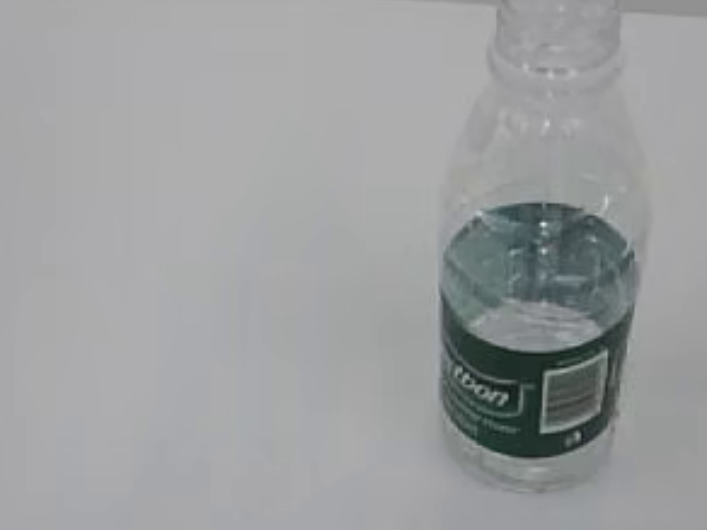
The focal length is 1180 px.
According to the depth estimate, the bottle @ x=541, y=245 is 32 centimetres from the camera.
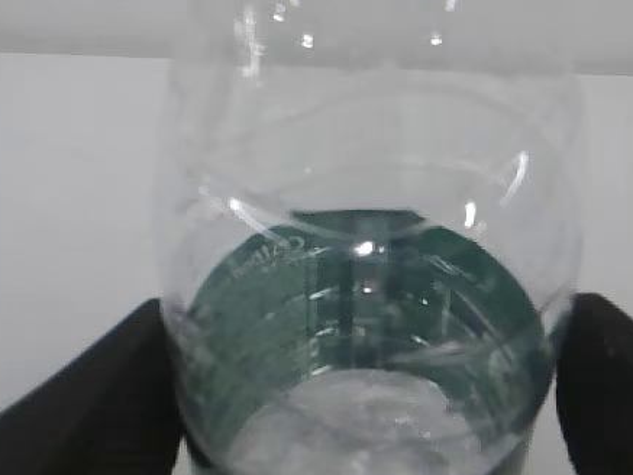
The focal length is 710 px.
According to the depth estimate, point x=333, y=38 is 39 centimetres from the camera.
